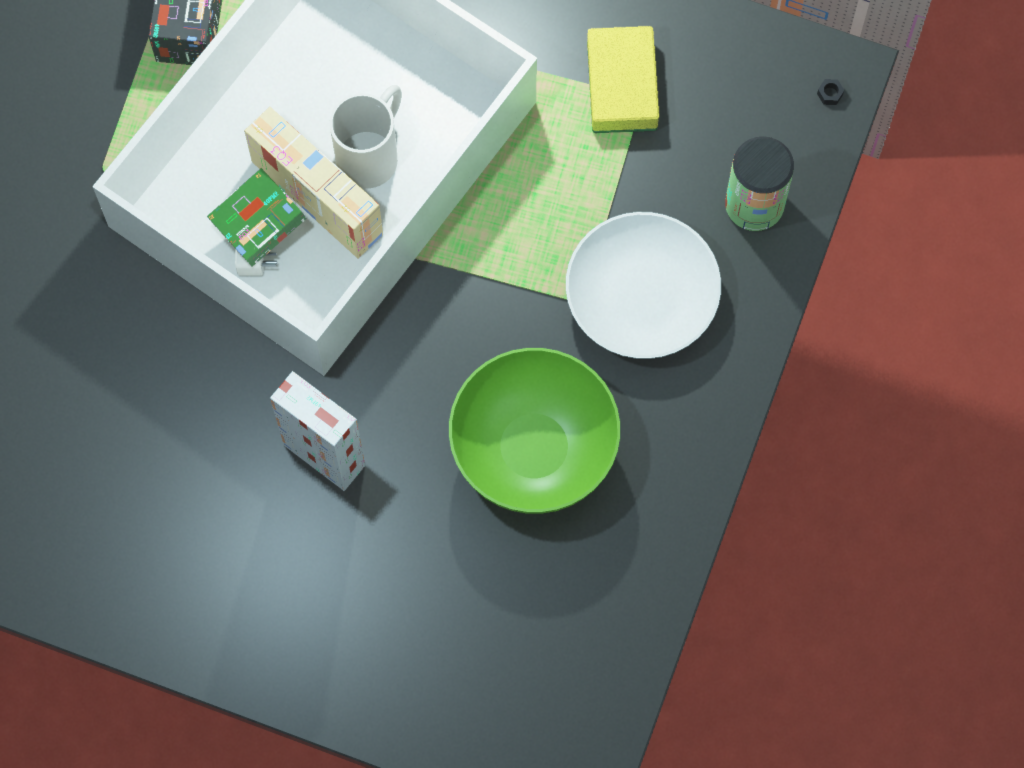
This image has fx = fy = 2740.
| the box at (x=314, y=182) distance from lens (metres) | 2.96 |
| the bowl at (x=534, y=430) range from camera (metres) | 2.98 |
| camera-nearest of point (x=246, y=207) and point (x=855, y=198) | point (x=246, y=207) |
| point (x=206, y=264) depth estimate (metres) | 2.91 |
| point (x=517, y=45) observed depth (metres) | 2.98 |
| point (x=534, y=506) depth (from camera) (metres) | 2.92 |
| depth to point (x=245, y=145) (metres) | 3.08 |
